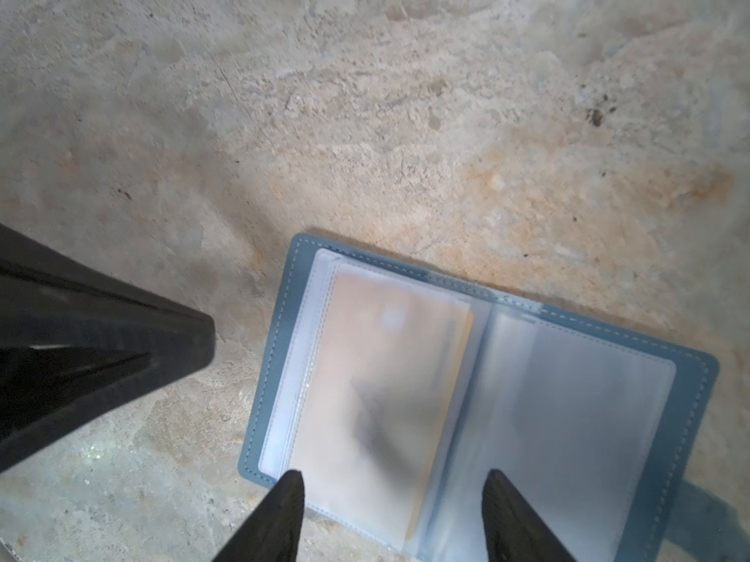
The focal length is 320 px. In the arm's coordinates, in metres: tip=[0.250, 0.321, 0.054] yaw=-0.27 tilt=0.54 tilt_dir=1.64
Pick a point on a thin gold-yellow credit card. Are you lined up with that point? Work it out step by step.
Thin gold-yellow credit card: at (381, 384)
Going straight down, the gripper lands at: (399, 449)
Offset right in the image: about -0.007 m
Offset up in the image: about 0.023 m
Image right, in the arm's axes = (cos(yaw), sin(yaw)) = (cos(-0.27), sin(-0.27)) = (0.964, -0.267)
Image up, in the arm's axes = (-sin(yaw), cos(yaw)) = (0.267, 0.964)
Move = offset right * image right + offset up * image up = -0.007 * (0.964, -0.267) + 0.023 * (0.267, 0.964) = (-0.001, 0.024) m
New position = tip + move = (0.250, 0.321) + (-0.001, 0.024) = (0.249, 0.345) m
Distance to move = sqrt((-0.001)^2 + 0.024^2) = 0.024 m
Lined up (within 0.02 m)? 0.024 >= 0.02, so no
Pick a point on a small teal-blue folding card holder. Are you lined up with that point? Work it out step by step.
Small teal-blue folding card holder: at (687, 394)
Going straight down, the gripper lands at: (399, 449)
Offset right in the image: about 0.097 m
Offset up in the image: about 0.023 m
Image right, in the arm's axes = (cos(yaw), sin(yaw)) = (cos(-0.27), sin(-0.27)) = (0.964, -0.267)
Image up, in the arm's axes = (-sin(yaw), cos(yaw)) = (0.267, 0.964)
Move = offset right * image right + offset up * image up = 0.097 * (0.964, -0.267) + 0.023 * (0.267, 0.964) = (0.100, -0.004) m
New position = tip + move = (0.250, 0.321) + (0.100, -0.004) = (0.350, 0.317) m
Distance to move = sqrt(0.100^2 + (-0.004)^2) = 0.100 m
Lined up (within 0.02 m)? 0.100 >= 0.02, so no
